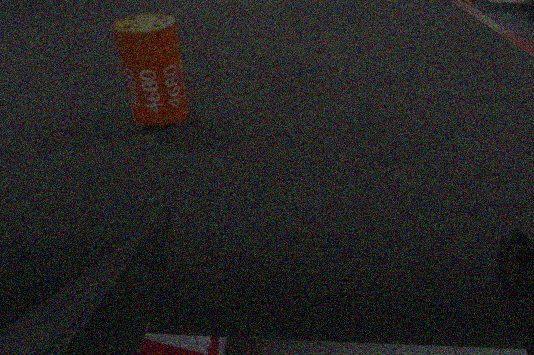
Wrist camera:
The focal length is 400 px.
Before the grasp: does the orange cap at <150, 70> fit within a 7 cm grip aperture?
Yep
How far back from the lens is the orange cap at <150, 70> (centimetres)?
29.1
